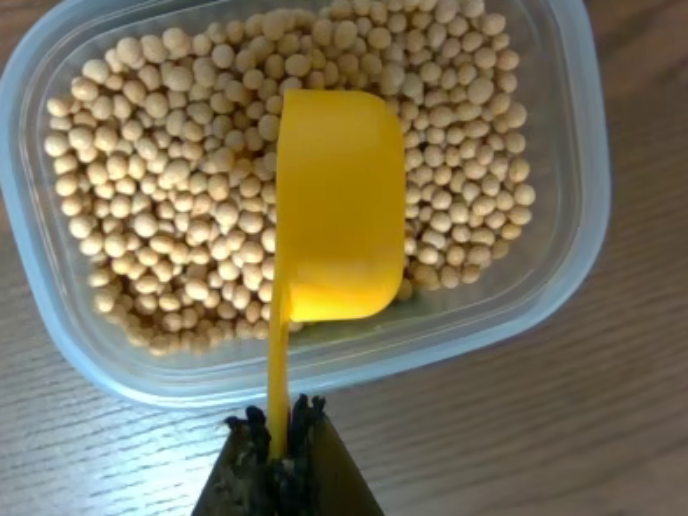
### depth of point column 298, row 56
162 millimetres.

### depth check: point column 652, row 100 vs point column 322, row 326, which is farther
Point column 652, row 100.

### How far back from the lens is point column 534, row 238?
180 millimetres.

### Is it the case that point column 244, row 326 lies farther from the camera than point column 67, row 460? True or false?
False.

